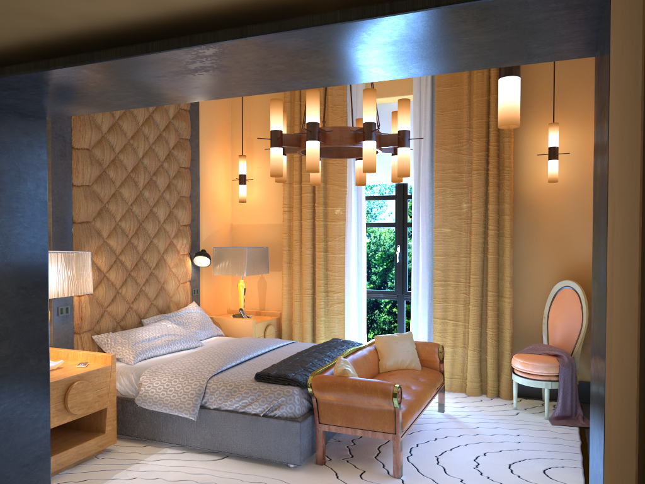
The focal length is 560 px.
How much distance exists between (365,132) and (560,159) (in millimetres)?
2553

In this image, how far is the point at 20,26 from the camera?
1794 mm

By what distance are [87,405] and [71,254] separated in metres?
1.01

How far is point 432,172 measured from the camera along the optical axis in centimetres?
563

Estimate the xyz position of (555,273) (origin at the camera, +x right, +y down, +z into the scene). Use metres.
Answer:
(2.20, 0.19, 5.27)

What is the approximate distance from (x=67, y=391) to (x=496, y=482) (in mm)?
2761

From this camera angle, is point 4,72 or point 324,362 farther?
point 324,362

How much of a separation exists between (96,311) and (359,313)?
2647 millimetres

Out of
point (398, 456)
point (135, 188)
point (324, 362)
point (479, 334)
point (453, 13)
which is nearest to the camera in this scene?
point (453, 13)

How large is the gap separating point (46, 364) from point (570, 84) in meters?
4.87

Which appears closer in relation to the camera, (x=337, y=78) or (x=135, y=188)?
(x=337, y=78)

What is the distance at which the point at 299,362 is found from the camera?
4.15 meters

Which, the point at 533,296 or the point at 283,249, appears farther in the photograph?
the point at 283,249

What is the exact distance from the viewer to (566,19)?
1503 millimetres

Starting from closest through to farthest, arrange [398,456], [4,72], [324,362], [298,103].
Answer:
[4,72], [398,456], [324,362], [298,103]

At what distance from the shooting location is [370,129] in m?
3.58

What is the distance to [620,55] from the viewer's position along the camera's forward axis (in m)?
1.06

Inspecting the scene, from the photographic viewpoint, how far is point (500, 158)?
17.4 ft

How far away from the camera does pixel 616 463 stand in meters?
1.05

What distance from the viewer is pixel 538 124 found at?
5293 mm

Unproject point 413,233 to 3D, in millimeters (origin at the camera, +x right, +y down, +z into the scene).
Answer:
(927, -206, 5687)

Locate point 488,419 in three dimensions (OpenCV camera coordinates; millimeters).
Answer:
(1393, 1389, 4686)

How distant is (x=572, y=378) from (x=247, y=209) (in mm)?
3846
